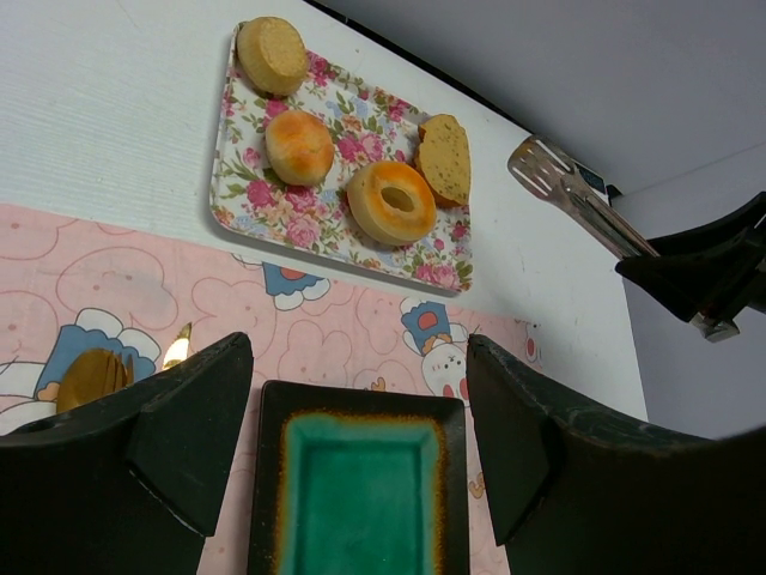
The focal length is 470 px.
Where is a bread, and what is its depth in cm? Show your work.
Position in the image: (391, 204)
Edges: (372, 165), (411, 242)
Size in pixels = √((411 - 372)² + (242 - 165)²) = 86 px
True size ≈ 8.1 cm
Distance from the camera = focal length × true size / size in pixels = 470 × 8.1 / 86 = 44.3 cm
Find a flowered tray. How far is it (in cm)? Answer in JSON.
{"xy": [374, 125], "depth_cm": 51.1}
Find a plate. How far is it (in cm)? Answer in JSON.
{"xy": [363, 491], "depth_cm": 38.4}
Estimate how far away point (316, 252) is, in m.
0.415
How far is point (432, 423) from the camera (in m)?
0.433
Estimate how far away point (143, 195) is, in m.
0.344
